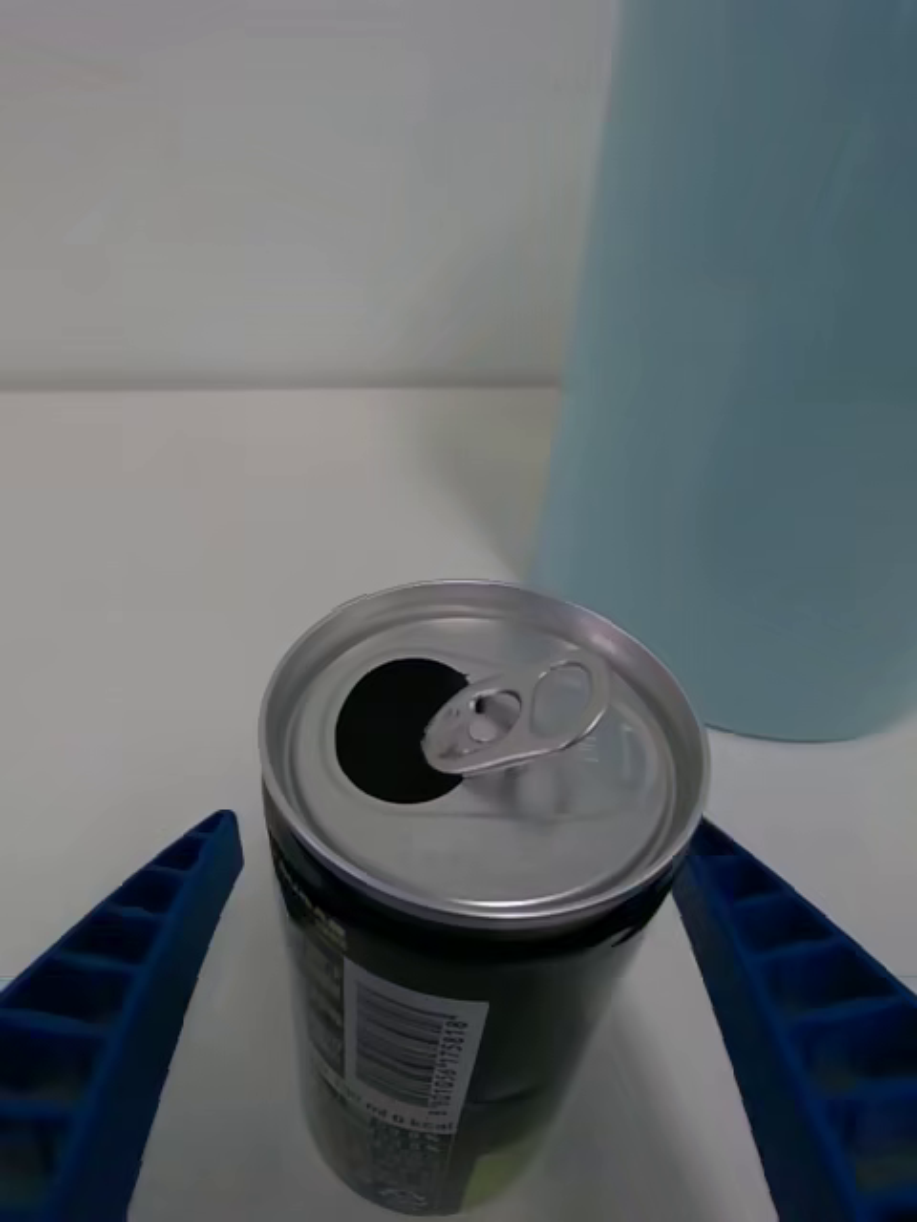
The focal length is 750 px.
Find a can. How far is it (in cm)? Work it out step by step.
Pixel: (463, 837)
Endpoints: (287, 918), (677, 865)
Apparent size = sqrt((677 - 287)^2 + (918 - 865)^2) = 394 px
Actual size ≈ 4.6 cm
Distance from the camera = focal length * actual size / apparent size = 750 * 4.6 / 394 = 8.8 cm
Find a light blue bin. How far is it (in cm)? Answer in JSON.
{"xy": [736, 440], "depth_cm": 18.6}
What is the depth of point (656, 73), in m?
0.17
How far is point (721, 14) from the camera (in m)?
0.15
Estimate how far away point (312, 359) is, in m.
0.42
